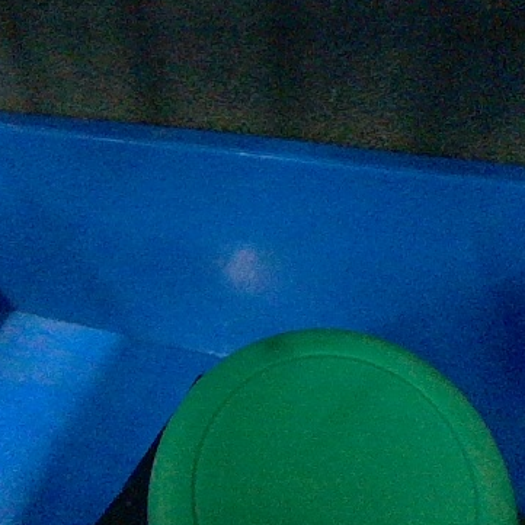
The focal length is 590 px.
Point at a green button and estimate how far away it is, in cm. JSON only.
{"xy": [333, 469], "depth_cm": 6.5}
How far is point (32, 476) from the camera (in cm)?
35.0
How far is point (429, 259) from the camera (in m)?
0.292
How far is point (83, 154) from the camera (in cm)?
32.2
